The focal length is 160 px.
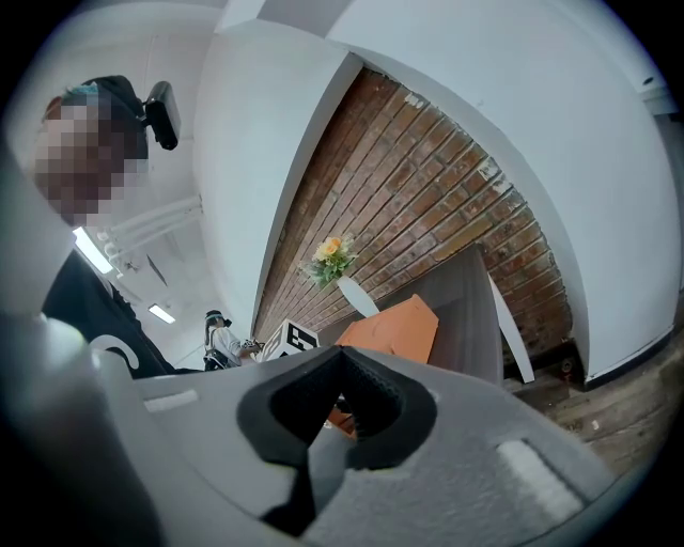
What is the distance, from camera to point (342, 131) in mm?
497

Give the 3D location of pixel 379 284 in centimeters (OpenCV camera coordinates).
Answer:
(17.3, 6.4, 74.4)

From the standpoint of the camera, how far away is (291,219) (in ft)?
2.918

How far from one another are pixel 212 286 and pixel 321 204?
4.184 metres

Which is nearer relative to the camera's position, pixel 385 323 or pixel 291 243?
pixel 385 323

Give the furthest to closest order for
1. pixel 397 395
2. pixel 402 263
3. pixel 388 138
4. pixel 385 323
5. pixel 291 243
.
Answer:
1. pixel 291 243
2. pixel 402 263
3. pixel 388 138
4. pixel 385 323
5. pixel 397 395

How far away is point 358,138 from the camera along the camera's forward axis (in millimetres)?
482

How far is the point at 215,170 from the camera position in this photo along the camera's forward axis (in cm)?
94.5

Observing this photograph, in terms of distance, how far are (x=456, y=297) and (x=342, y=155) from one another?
0.613 metres

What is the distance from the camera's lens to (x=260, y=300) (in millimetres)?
1808

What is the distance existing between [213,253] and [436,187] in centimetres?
276.3

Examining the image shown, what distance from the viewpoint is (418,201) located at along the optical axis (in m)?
0.485

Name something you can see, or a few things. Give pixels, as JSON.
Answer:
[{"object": "box", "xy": [395, 326]}]

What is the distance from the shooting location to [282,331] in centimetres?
19.2

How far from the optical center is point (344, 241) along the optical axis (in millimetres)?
564

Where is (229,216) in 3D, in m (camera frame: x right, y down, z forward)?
(-0.907, -0.437, 1.103)

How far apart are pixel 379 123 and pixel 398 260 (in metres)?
0.504

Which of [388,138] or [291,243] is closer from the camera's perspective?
[388,138]
